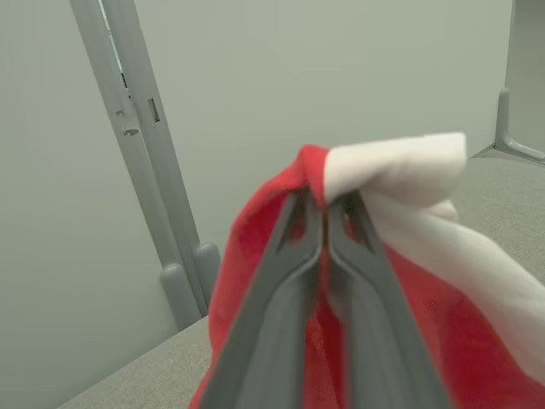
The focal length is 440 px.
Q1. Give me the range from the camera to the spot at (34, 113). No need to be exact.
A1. It's 50 cm away.

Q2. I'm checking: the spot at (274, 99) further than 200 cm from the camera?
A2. no

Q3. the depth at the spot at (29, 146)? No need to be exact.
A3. It's 51 cm away.

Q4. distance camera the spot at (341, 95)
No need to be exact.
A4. Roughly 77 cm from the viewpoint.

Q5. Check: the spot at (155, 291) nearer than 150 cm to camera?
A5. yes

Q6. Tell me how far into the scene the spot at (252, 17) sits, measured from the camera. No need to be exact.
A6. 62 cm, roughly.

